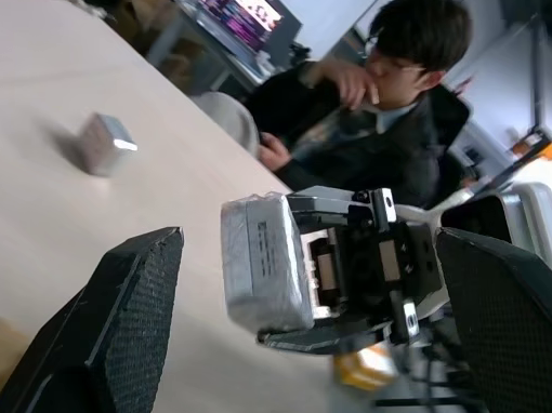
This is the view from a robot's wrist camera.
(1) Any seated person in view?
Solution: yes
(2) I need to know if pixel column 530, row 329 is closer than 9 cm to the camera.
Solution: yes
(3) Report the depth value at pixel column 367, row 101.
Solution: roughly 101.2 cm
